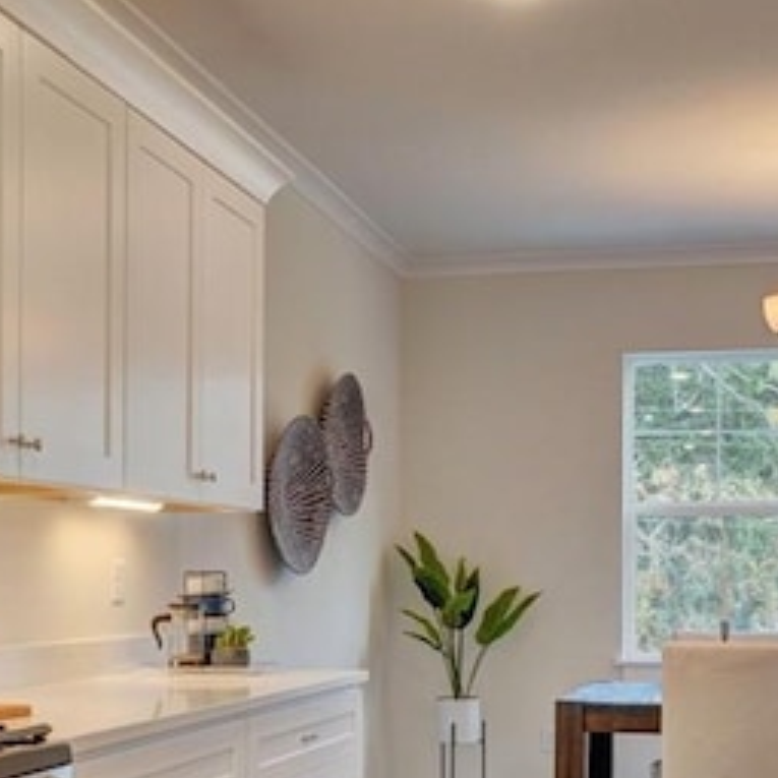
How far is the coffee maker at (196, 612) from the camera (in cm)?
390.8
